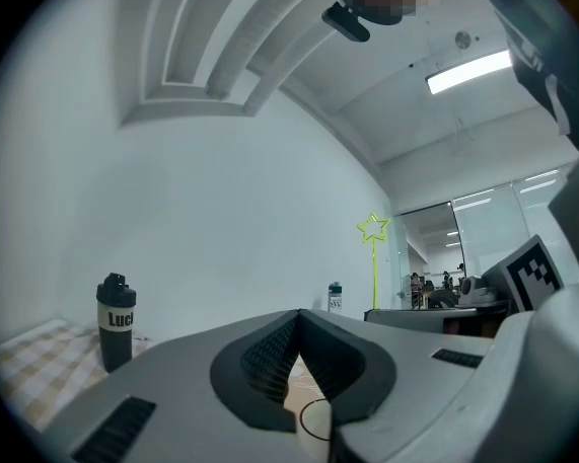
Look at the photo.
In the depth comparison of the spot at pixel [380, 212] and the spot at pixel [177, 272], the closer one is the spot at pixel [177, 272].
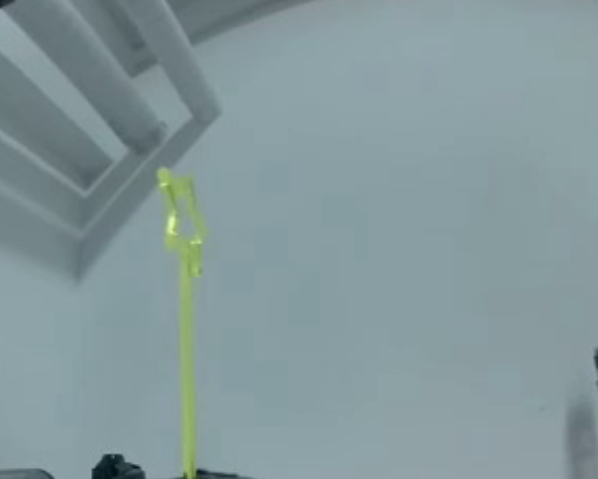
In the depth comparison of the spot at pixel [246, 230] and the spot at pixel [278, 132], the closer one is the spot at pixel [246, 230].
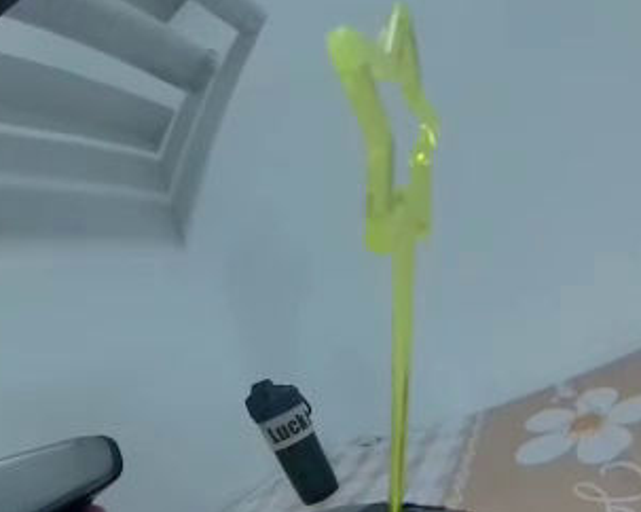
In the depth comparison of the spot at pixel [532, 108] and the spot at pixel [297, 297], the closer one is the spot at pixel [532, 108].
